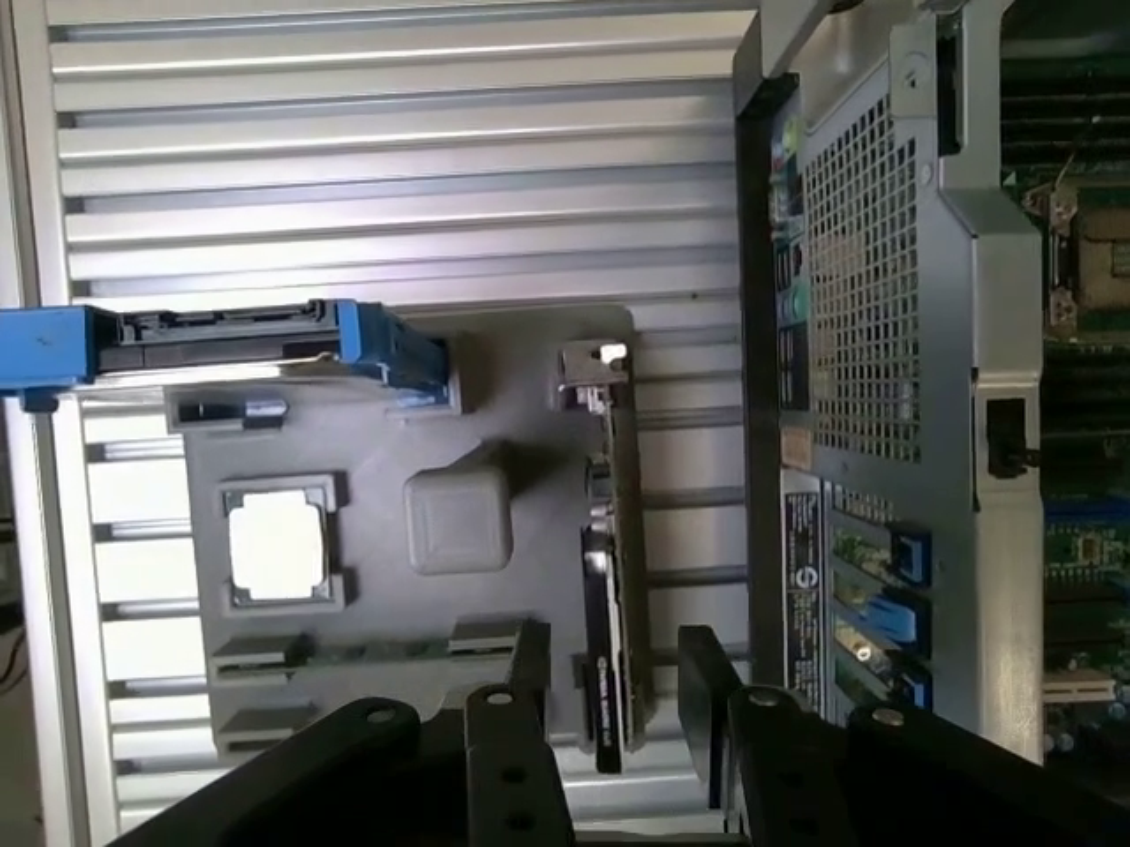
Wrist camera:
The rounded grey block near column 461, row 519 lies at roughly 19.4 cm from the camera.
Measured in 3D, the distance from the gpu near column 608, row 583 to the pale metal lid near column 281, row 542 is 15.5 cm.
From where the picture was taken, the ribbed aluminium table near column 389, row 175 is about 33.5 cm away.
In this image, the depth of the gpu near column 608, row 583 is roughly 26.2 cm.
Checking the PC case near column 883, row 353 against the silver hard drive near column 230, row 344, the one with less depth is the silver hard drive.
